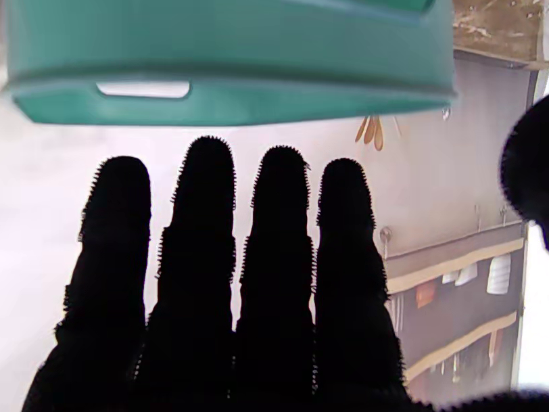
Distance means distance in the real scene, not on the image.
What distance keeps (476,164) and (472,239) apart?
6.78 inches

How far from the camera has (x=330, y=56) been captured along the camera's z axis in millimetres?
98

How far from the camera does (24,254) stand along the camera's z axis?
407mm

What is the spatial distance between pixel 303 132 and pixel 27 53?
51.4cm

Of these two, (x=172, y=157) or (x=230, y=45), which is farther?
(x=172, y=157)

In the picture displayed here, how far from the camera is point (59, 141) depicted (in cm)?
40.8

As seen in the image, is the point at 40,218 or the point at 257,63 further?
the point at 40,218

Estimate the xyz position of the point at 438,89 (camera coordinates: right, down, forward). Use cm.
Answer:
(5.6, -4.0, 12.6)

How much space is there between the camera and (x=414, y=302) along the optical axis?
0.762m

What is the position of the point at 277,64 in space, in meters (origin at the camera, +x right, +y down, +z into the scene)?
(0.001, -0.035, 0.089)

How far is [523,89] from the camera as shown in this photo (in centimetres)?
91.4

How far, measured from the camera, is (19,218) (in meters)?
0.399

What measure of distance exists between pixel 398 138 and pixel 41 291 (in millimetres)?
606

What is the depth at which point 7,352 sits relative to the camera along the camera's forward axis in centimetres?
41.0

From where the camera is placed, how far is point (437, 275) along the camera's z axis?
0.799 m

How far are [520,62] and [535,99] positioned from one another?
0.482 ft

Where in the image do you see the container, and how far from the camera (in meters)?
[225,30], 0.082 meters

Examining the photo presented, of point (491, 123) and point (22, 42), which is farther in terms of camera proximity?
point (491, 123)
